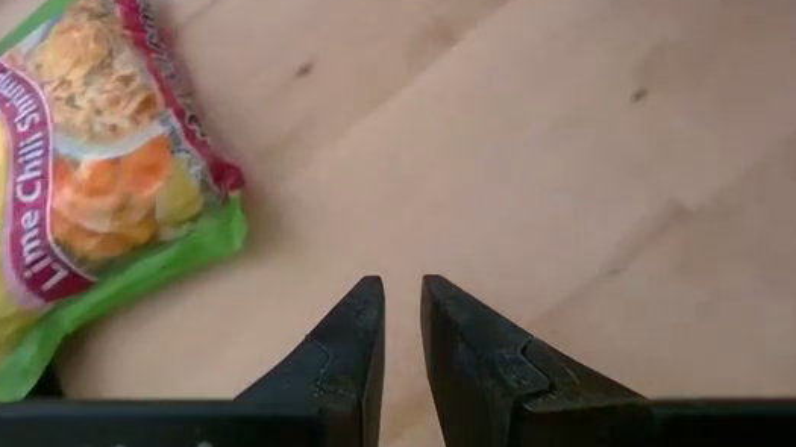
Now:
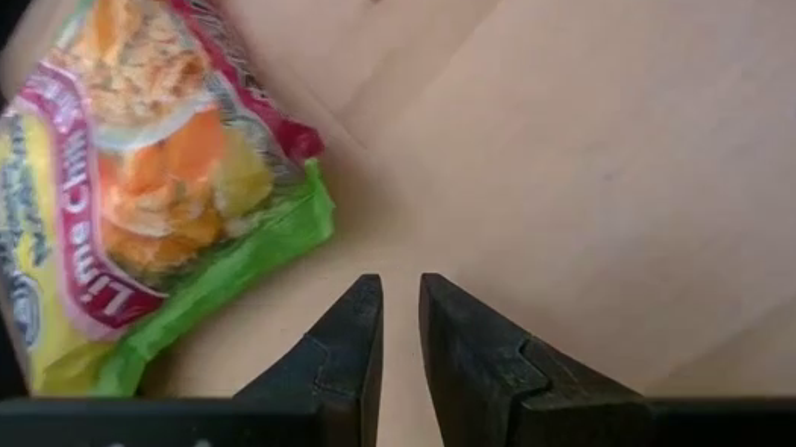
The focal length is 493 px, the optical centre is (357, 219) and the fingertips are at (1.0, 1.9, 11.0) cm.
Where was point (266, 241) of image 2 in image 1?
[189, 247]
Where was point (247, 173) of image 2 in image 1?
[184, 194]
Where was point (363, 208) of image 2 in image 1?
[266, 233]
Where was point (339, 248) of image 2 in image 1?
[245, 259]
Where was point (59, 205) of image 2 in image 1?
[10, 193]
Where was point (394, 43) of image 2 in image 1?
[312, 109]
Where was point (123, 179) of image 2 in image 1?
[77, 182]
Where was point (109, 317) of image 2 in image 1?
[44, 292]
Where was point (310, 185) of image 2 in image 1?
[231, 210]
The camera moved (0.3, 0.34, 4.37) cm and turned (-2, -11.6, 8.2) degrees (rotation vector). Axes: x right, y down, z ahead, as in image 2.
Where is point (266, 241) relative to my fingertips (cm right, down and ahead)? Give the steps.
In image 1: (189, 247)
Lens distortion: small
With the camera's turn undone = (189, 247) rotated by (2, 11.6, -8.2) degrees = (299, 245)
Parallax in x = 299 − 266 = 33 px
Pixels from centre = 299 − 357 = -58 px
Depth = (focal length × move right − pixels from centre × move ahead) / parallax = (493 × 0.3 − (-58) × 4.37) / 33 = (147.9 − (-253.46)) / 33 = 401.36 / 33 = 12.2 cm
Right of the camera = (x − centre x) × depth / focal length = (266 − 357) × 12.2 / 493 = -2.3 cm
Down from the camera = (y − centre y) × depth / focal length = (241 − 219) × 12.2 / 493 = 0.5 cm
From the fingertips = (right, down, depth) − fingertips = (-2.3, 0.5, 12.2) − (1.0, 1.9, 11.0) = (-3.3, -1.4, 1.2) cm
Between the fingers? no
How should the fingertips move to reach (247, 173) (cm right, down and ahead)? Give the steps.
In image 1: (184, 194)
Lens distortion: small
With the camera's turn undone = (184, 194) rotated by (2, 11.6, -8.2) degrees = (287, 195)
Parallax in x = 287 − 247 = 40 px
Pixels from centre = 287 − 357 = -70 px
Depth = (focal length × move right − pixels from centre × move ahead) / parallax = (493 × 0.3 − (-70) × 4.37) / 40 = (147.9 − (-305.9)) / 40 = 453.8 / 40 = 11.3 cm
Right of the camera = (x − centre x) × depth / focal length = (247 − 357) × 11.3 / 493 = -2.5 cm
Down from the camera = (y − centre y) × depth / focal length = (173 − 219) × 11.3 / 493 = -1.1 cm
From the fingertips = (right, down, depth) − fingertips = (-2.5, -1.1, 11.3) − (1.0, 1.9, 11.0) = (-3.5, -3.0, 0.3) cm
Between the fingers? no
